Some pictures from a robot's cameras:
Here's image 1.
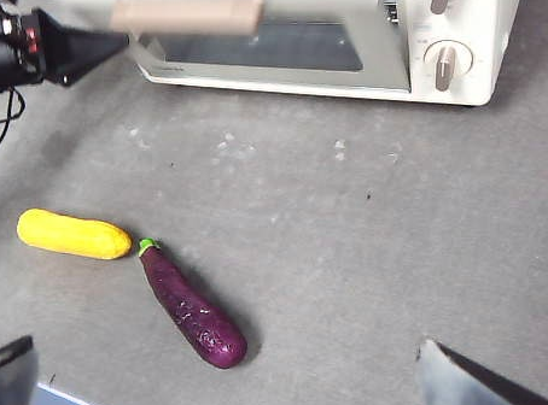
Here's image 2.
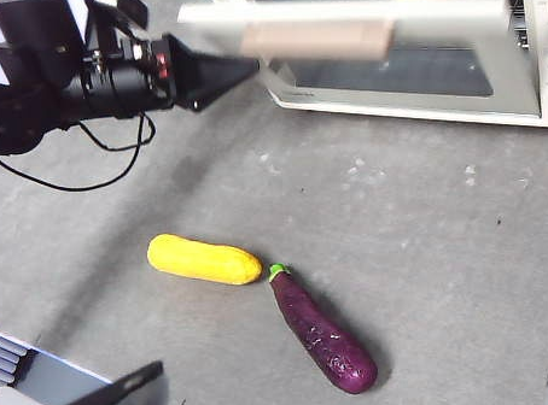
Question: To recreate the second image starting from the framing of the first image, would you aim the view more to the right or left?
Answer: left

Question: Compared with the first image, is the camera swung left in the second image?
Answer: yes

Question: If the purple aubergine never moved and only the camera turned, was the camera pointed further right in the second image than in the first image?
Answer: no

